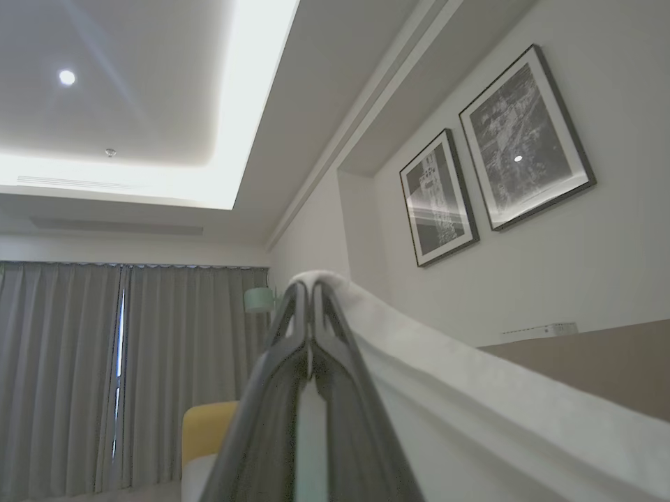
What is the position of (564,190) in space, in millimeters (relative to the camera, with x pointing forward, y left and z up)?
(1222, -786, 207)

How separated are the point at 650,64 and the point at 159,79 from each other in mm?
2180

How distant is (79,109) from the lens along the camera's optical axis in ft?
6.60

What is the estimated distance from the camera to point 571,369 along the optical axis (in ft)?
3.03

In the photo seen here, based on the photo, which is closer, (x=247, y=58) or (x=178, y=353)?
(x=247, y=58)

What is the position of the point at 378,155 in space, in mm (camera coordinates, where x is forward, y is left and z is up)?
(2211, -271, 603)

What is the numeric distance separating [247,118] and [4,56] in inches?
52.49

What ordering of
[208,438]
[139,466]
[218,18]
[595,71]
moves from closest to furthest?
[595,71] < [218,18] < [208,438] < [139,466]

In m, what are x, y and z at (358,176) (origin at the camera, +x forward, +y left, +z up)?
(2.377, -0.155, 0.513)

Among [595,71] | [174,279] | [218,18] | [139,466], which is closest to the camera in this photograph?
[595,71]

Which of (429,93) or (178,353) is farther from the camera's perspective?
(178,353)

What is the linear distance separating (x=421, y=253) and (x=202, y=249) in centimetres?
257.1

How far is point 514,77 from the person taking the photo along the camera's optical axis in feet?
4.69

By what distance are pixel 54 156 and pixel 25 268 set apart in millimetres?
1288

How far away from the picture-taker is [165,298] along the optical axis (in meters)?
3.31

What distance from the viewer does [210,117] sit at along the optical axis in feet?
7.31

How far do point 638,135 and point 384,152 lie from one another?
4.293ft

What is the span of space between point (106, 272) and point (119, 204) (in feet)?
2.76

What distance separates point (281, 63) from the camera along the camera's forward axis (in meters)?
1.75

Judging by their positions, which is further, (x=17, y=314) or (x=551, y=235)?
(x=17, y=314)

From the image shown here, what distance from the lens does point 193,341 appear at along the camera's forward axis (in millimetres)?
3279

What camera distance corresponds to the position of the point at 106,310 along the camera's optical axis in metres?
3.04

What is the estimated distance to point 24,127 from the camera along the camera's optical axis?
2.05 metres
